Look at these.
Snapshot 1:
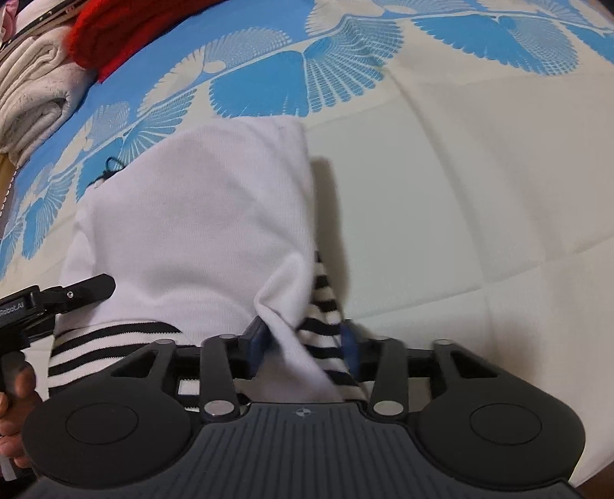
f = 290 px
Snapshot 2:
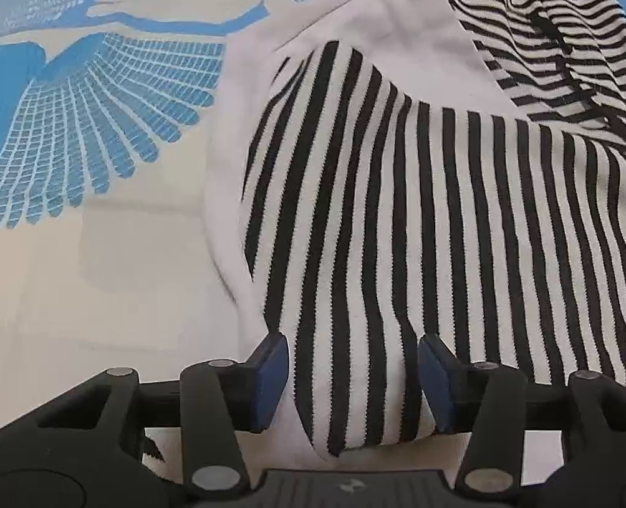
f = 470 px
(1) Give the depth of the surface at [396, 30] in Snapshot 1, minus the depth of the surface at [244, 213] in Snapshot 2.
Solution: 3.6 cm
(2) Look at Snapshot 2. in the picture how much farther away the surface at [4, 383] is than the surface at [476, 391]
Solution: 9.6 cm
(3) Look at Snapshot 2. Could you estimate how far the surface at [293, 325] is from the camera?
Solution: 20.4 cm
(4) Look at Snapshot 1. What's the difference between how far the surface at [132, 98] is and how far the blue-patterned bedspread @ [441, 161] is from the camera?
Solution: 22.6 cm
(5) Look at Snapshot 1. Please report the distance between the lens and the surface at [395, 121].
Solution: 21.8 cm
